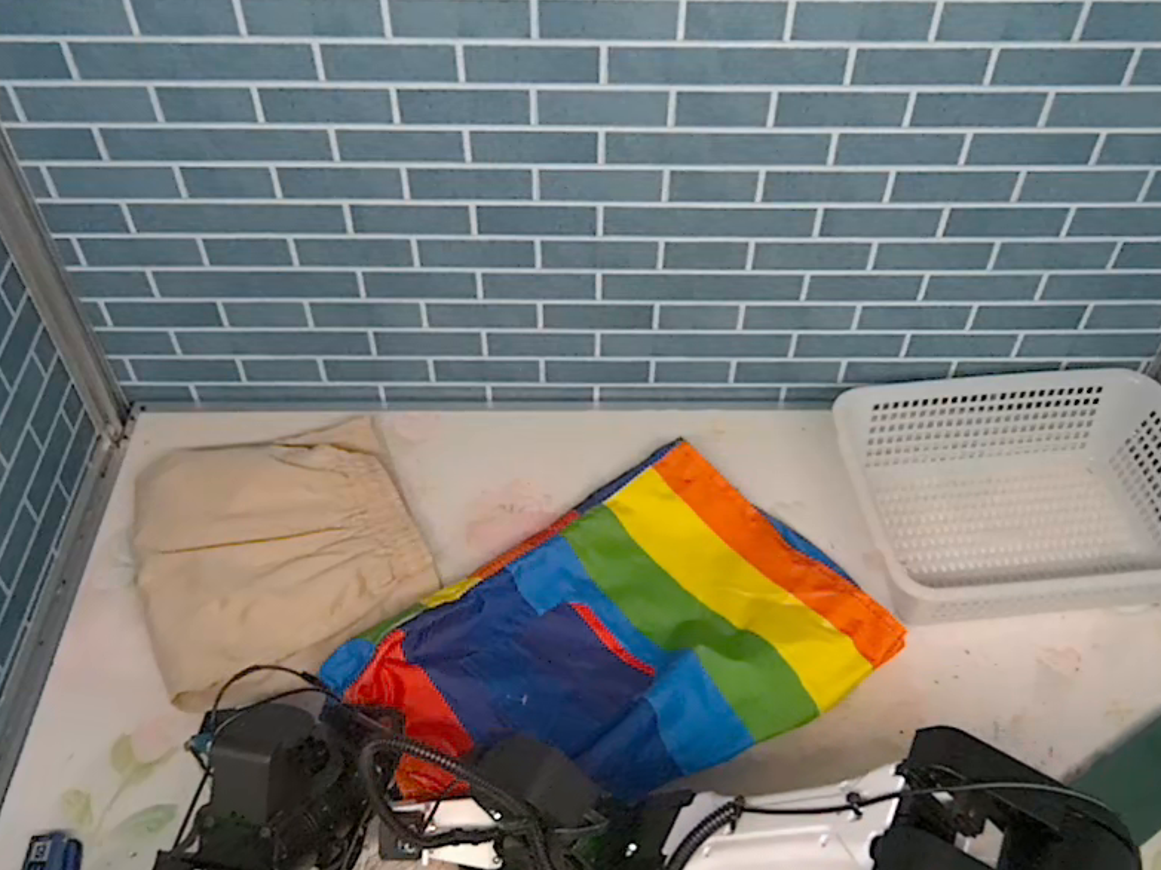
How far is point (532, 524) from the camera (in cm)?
113.7
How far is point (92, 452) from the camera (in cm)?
126.3
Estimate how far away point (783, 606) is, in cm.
105.2
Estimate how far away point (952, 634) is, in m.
1.050
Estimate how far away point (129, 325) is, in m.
1.190
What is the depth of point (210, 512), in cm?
111.4
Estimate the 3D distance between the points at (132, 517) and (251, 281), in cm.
27.4
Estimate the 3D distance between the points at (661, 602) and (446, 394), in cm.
38.6
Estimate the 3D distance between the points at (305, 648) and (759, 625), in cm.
42.2
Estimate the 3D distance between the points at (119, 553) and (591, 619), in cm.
48.9
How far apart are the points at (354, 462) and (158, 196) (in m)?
0.320
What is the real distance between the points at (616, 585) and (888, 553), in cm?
25.9
